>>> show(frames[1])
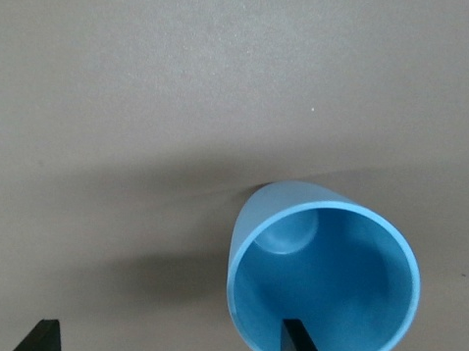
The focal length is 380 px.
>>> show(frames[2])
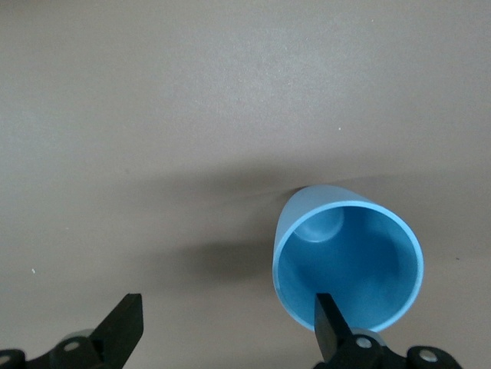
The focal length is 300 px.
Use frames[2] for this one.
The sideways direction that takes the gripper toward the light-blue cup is right.
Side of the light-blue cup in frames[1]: right.
